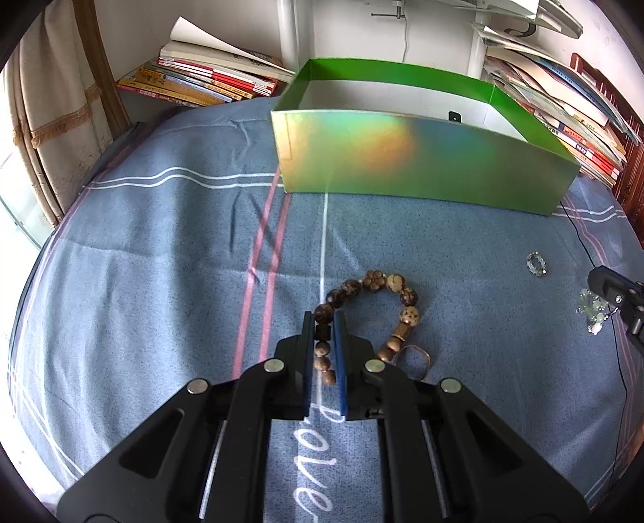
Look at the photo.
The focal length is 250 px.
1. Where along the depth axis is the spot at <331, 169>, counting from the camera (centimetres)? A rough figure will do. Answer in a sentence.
Along the camera's viewing axis, the spot at <331, 169> is 17 centimetres out.
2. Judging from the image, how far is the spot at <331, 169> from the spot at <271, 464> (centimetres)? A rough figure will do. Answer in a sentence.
Measured in 3D, the distance from the spot at <331, 169> to the spot at <271, 464> is 19 centimetres.
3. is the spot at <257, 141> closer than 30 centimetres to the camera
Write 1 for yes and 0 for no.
1
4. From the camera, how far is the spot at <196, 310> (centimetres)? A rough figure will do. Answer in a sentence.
The spot at <196, 310> appears at a camera distance of 14 centimetres.
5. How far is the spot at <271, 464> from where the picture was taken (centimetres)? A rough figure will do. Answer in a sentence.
Relative to the camera, the spot at <271, 464> sits at a depth of 9 centimetres.
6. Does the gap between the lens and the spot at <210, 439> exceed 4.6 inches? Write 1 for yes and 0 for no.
0
